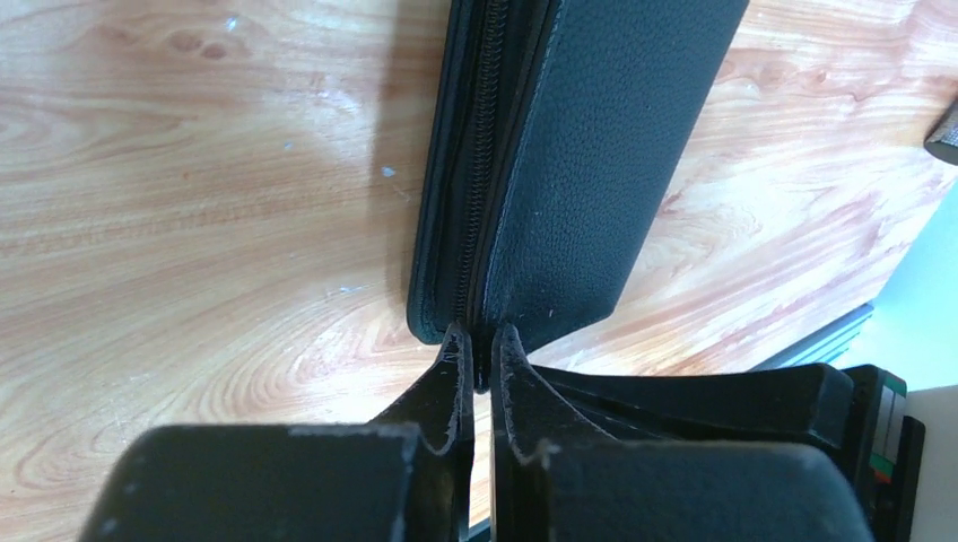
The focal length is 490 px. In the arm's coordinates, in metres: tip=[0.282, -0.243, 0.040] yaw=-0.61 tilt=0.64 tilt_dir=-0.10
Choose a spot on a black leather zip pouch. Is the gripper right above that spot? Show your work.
Black leather zip pouch: pixel (576, 81)
Going straight down, the gripper lands at: (452, 301)
Gap right in the picture ≈ 0.039 m
Gap up in the picture ≈ 0.066 m
Picture right, in the arm's axes = (cos(yaw), sin(yaw)) = (cos(-0.61), sin(-0.61)) = (0.820, -0.573)
Picture up, in the arm's axes = (-sin(yaw), cos(yaw)) = (0.573, 0.820)
Move = gap right × picture right + gap up × picture up = 0.039 × (0.820, -0.573) + 0.066 × (0.573, 0.820) = (0.070, 0.032) m
Goal = tip + move = (0.282, -0.243) + (0.070, 0.032) = (0.352, -0.211) m
Length of the move = √(0.070² + 0.032²) = 0.077 m
Lined up (within 0.02 m)? 0.077 ≥ 0.02, so no
